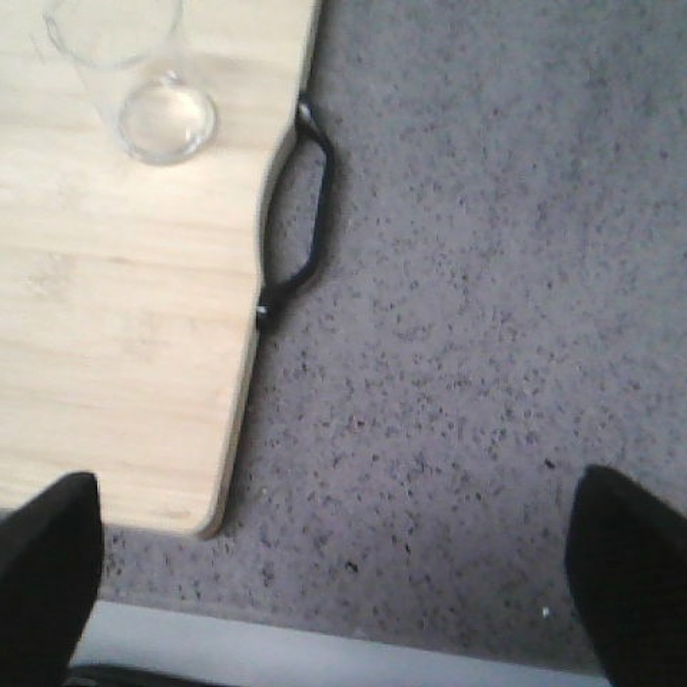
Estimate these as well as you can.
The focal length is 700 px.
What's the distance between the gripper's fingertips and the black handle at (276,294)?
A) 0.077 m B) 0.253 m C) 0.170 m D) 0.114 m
C) 0.170 m
